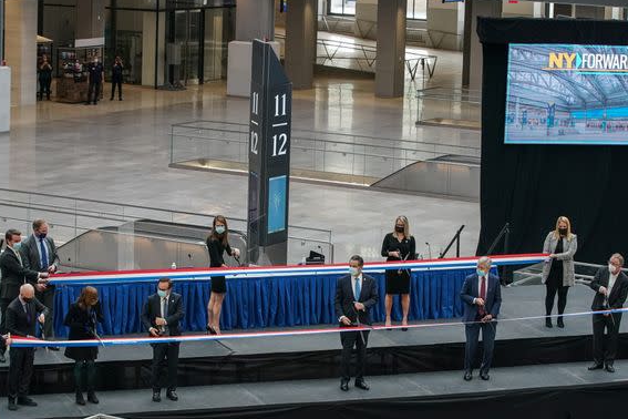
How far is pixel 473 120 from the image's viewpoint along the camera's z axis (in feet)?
143

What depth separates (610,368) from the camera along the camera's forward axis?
1901 cm

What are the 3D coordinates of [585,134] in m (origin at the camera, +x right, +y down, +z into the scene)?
(4.26, -1.17, 24.14)

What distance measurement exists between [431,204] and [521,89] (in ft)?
25.3

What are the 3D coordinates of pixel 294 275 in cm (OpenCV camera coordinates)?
(-25, 82, 1919)

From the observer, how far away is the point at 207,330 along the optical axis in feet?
61.9

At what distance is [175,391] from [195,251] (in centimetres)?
463

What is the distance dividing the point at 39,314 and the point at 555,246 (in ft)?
21.8

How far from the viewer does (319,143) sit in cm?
3588

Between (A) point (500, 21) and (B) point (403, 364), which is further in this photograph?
(A) point (500, 21)

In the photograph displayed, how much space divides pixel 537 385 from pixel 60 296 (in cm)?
579

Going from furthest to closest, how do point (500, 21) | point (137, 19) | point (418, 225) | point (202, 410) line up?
point (137, 19), point (418, 225), point (500, 21), point (202, 410)

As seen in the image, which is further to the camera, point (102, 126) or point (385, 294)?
point (102, 126)

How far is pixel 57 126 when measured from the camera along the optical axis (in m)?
40.1

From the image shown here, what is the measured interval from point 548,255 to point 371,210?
11163 mm

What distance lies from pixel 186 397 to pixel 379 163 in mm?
17458

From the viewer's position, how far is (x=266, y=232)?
20708mm

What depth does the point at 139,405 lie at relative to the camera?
17.1 meters

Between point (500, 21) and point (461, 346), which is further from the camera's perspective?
point (500, 21)

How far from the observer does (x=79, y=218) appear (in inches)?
1032

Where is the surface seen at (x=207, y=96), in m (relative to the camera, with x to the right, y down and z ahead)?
(-3.28, -3.47, 47.54)

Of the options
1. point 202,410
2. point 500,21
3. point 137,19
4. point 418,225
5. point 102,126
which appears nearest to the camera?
point 202,410

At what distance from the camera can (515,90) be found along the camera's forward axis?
23822 millimetres
